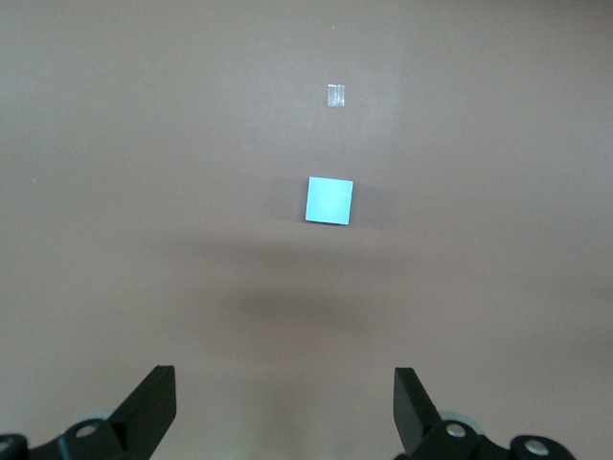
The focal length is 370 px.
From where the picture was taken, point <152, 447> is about five inches away.
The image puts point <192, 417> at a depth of twenty-five inches.
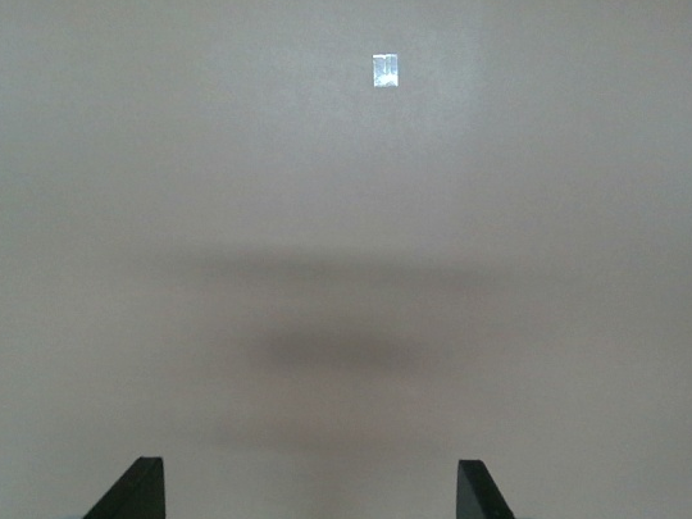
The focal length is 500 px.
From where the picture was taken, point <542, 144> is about twenty inches away.
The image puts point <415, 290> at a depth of twenty-two inches.
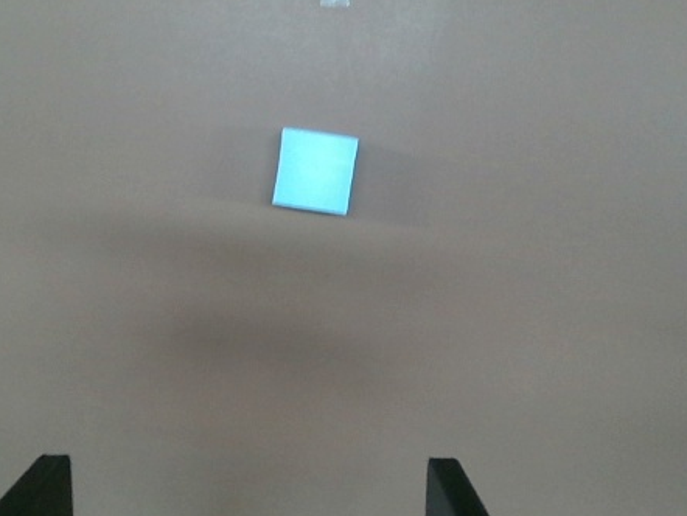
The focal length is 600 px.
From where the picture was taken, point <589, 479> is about twenty-five inches away.
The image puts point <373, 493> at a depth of twenty-four inches.
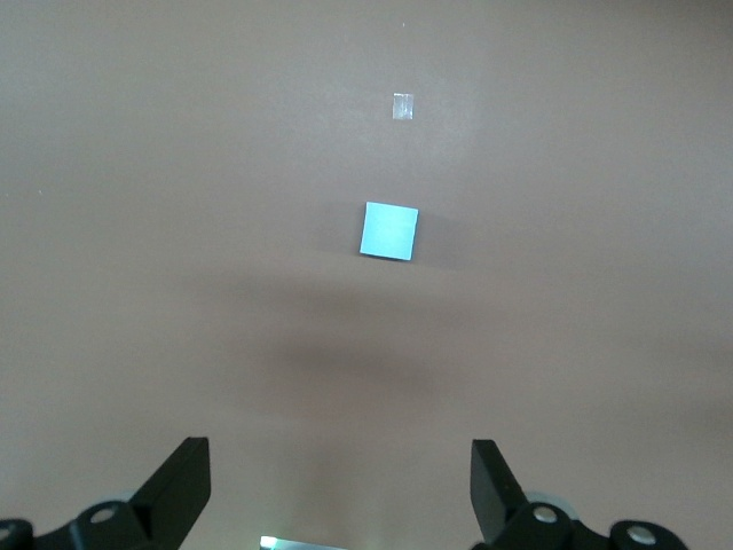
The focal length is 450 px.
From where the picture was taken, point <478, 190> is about twenty-two inches away.
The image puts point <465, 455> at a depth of twenty-five inches.
